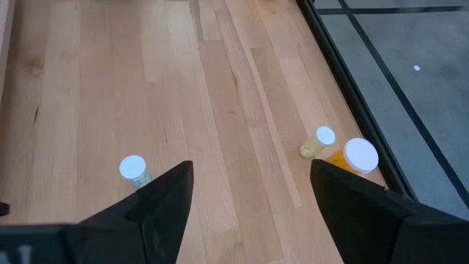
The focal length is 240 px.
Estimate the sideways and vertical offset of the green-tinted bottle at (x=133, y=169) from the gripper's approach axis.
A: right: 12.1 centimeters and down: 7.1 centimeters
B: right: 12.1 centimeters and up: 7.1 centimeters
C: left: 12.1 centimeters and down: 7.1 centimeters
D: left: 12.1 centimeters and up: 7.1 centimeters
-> C
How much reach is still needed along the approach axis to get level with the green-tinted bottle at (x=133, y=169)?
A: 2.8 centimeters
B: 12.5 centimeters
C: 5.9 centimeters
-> B
